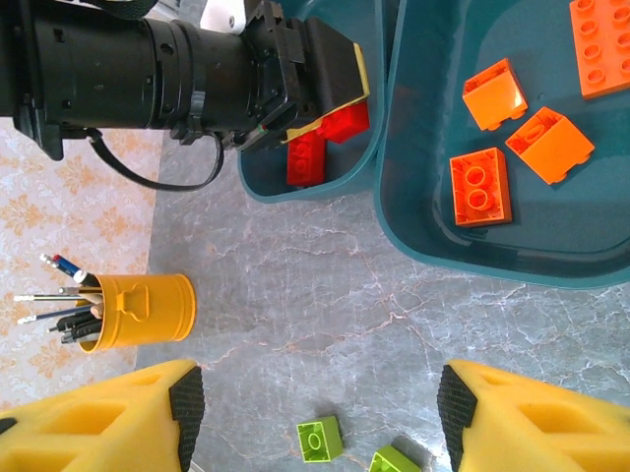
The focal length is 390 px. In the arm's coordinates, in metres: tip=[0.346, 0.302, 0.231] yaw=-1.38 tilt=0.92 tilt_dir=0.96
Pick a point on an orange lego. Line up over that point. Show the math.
Orange lego: at (493, 93)
Going straight down, the gripper lands at: (538, 323)
Offset right in the picture ≈ -0.007 m
Offset up in the picture ≈ 0.149 m
Picture right, in the arm's axes = (cos(yaw), sin(yaw)) = (cos(-1.38), sin(-1.38)) = (0.190, -0.982)
Picture up, in the arm's axes = (-sin(yaw), cos(yaw)) = (0.982, 0.190)
Move = offset right × picture right + offset up × picture up = -0.007 × (0.190, -0.982) + 0.149 × (0.982, 0.190) = (0.145, 0.035) m
Target = tip + move = (0.346, 0.302) + (0.145, 0.035) = (0.491, 0.337) m
Distance to move = √(0.145² + 0.035²) = 0.149 m
Lined up already (within 0.02 m)? 0.149 ≥ 0.02, so no
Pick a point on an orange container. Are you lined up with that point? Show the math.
Orange container: at (148, 309)
Going straight down, the gripper lands at: (538, 323)
Offset right in the picture ≈ -0.396 m
Offset up in the picture ≈ 0.002 m
Picture right, in the arm's axes = (cos(yaw), sin(yaw)) = (cos(-1.38), sin(-1.38)) = (0.190, -0.982)
Picture up, in the arm's axes = (-sin(yaw), cos(yaw)) = (0.982, 0.190)
Move = offset right × picture right + offset up × picture up = -0.396 × (0.190, -0.982) + 0.002 × (0.982, 0.190) = (-0.073, 0.389) m
Target = tip + move = (0.346, 0.302) + (-0.073, 0.389) = (0.273, 0.691) m
Distance to move = √((-0.073)² + 0.389²) = 0.396 m
Lined up (within 0.02 m)? 0.396 ≥ 0.02, so no
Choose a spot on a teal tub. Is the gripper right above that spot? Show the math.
Teal tub: at (567, 238)
Going straight down, the gripper lands at: (538, 323)
Offset right in the picture ≈ 0.022 m
Offset up in the picture ≈ 0.054 m
Picture right, in the arm's axes = (cos(yaw), sin(yaw)) = (cos(-1.38), sin(-1.38)) = (0.190, -0.982)
Picture up, in the arm's axes = (-sin(yaw), cos(yaw)) = (0.982, 0.190)
Move = offset right × picture right + offset up × picture up = 0.022 × (0.190, -0.982) + 0.054 × (0.982, 0.190) = (0.057, -0.011) m
Target = tip + move = (0.346, 0.302) + (0.057, -0.011) = (0.403, 0.291) m
Distance to move = √(0.057² + (-0.011)²) = 0.058 m
Lined up (within 0.02 m)? 0.058 ≥ 0.02, so no
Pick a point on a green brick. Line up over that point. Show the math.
Green brick: at (320, 438)
Going straight down, the gripper lands at: (538, 323)
Offset right in the picture ≈ -0.173 m
Offset up in the picture ≈ -0.103 m
Picture right, in the arm's axes = (cos(yaw), sin(yaw)) = (cos(-1.38), sin(-1.38)) = (0.190, -0.982)
Picture up, in the arm's axes = (-sin(yaw), cos(yaw)) = (0.982, 0.190)
Move = offset right × picture right + offset up × picture up = -0.173 × (0.190, -0.982) + (-0.103) × (0.982, 0.190) = (-0.134, 0.150) m
Target = tip + move = (0.346, 0.302) + (-0.134, 0.150) = (0.212, 0.452) m
Distance to move = √((-0.134)² + 0.150²) = 0.201 m
Lined up already (within 0.02 m)? 0.201 ≥ 0.02, so no
